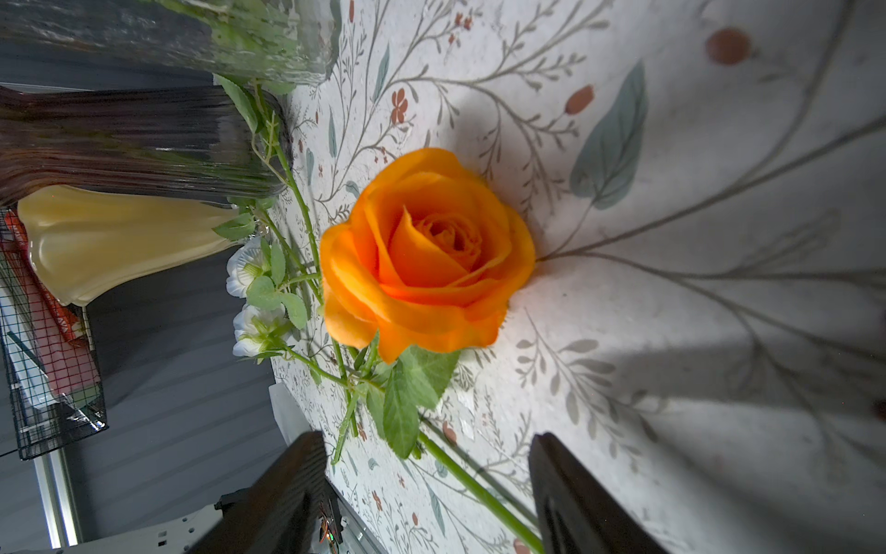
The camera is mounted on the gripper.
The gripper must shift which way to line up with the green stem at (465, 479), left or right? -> Right
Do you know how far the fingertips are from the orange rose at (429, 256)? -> Approximately 5.5 cm
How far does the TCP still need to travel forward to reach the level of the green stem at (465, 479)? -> Approximately 3.6 cm
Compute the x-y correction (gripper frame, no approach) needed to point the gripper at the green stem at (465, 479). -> Right: 1.8 cm and down: 7.3 cm
